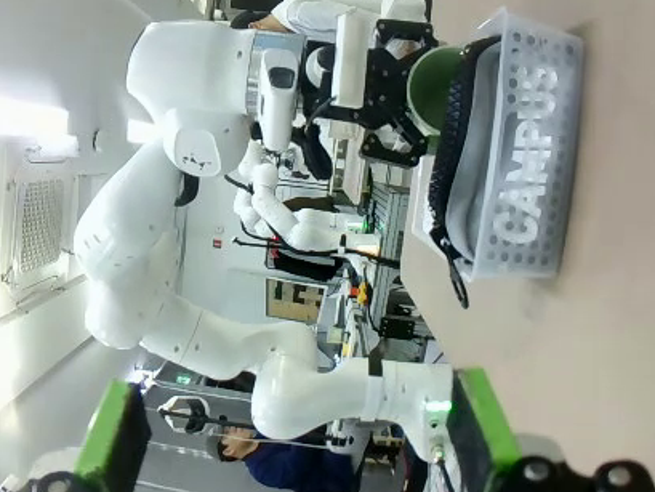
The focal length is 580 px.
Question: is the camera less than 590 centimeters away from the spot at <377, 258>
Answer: yes

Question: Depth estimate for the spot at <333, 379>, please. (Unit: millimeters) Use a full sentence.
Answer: The camera sees the spot at <333, 379> at a depth of 963 millimeters.

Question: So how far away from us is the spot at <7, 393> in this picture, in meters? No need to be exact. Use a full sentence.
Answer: The camera is separated from the spot at <7, 393> by 2.75 meters.

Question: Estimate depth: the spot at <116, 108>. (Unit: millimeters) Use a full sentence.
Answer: Seen from the camera, the spot at <116, 108> lies at a depth of 3938 millimeters.

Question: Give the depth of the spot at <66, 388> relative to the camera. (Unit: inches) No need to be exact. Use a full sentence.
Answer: The range from the camera to the spot at <66, 388> is 139 inches.

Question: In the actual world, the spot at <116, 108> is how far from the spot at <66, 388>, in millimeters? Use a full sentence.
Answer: The spot at <66, 388> lies at a distance from the spot at <116, 108> of about 2035 millimeters.

